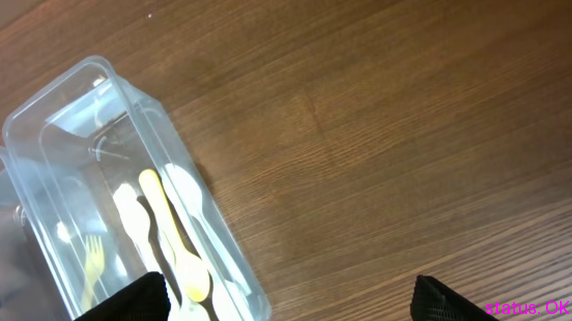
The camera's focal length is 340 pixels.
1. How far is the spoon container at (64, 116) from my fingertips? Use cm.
36.5 cm
